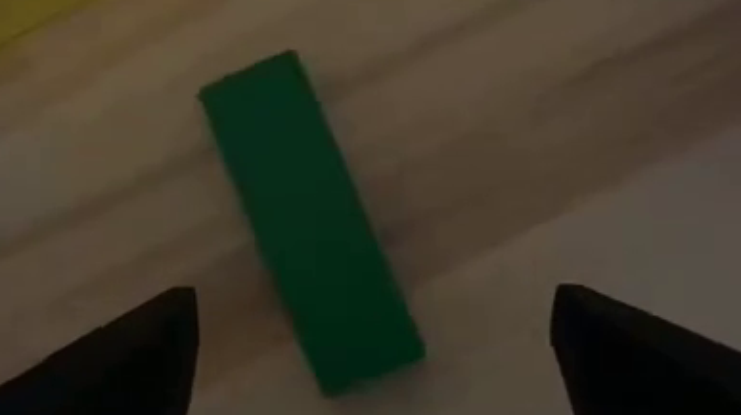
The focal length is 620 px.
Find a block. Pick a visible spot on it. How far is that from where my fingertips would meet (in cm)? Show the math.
Where the fingertips would meet: pixel (378, 314), depth ~ 11.0 cm
Block: pixel (311, 220), depth ~ 14.4 cm
Forward = object depth - fingertip depth = 14.4 - 11.0 = 3.4 cm
Right of the fingertips ~ -1.2 cm
Down from the fingertips ~ -1.6 cm
Straight-line distance = sqrt(forward**2 + right**2 + down**2) = sqrt(3.4**2 + (-1.2)**2 + (-1.6)**2) = 3.9 cm
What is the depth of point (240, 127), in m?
0.147
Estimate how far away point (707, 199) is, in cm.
15.2
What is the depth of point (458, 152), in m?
0.156
